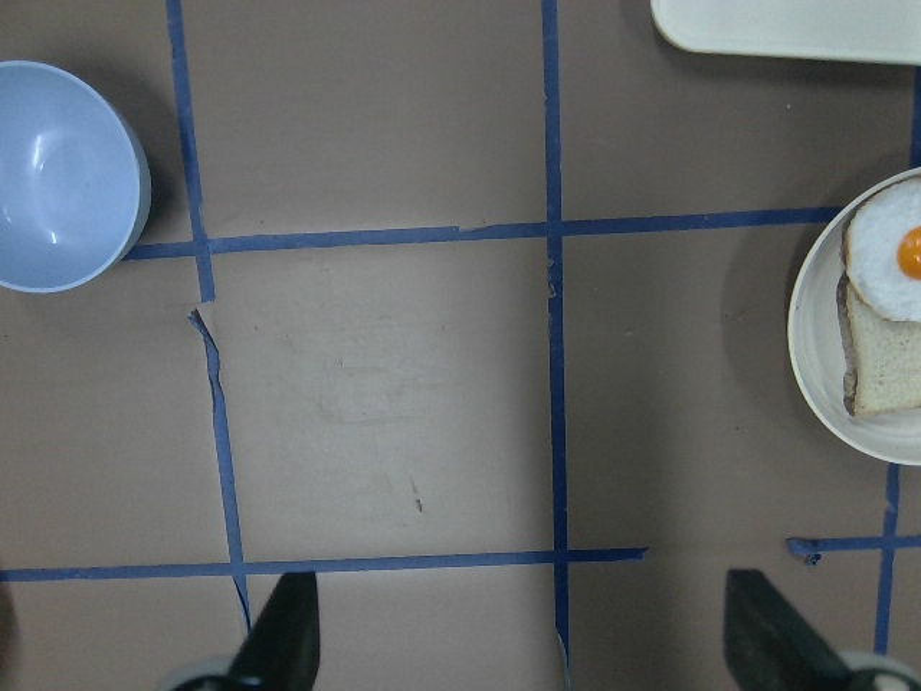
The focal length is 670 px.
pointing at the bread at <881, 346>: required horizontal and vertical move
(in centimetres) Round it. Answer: right: 26 centimeters, up: 3 centimeters
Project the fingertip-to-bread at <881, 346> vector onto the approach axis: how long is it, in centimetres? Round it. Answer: 29 centimeters
